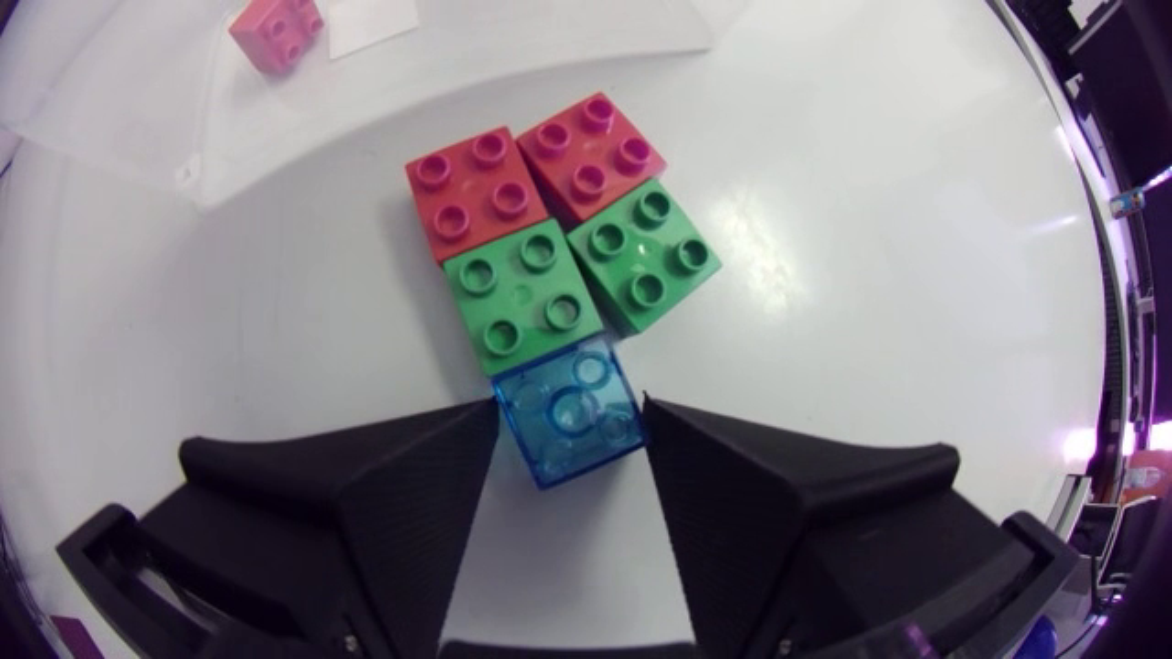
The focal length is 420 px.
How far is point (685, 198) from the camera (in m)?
0.131
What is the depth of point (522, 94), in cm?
13.3
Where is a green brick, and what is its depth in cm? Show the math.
Position in the image: (515, 277)
Edge pixels: (498, 238), (545, 354)
Size in the image = sqrt((545 - 498)^2 + (354 - 238)^2) = 125 px
Actual size: about 3.1 cm
Distance from the camera = focal length * actual size / size in the image = 420 * 3.1 / 125 = 10.4 cm
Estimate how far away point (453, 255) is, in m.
0.103
